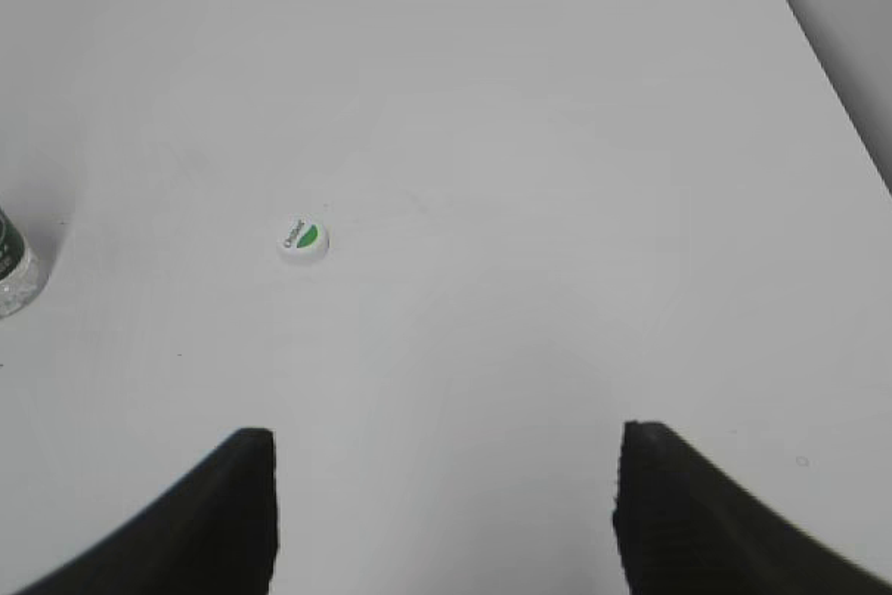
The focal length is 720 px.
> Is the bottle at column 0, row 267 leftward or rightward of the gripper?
left
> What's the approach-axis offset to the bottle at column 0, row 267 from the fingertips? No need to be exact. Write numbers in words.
two hundred ninety-six millimetres
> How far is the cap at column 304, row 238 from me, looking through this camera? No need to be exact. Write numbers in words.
four hundred fifty-nine millimetres
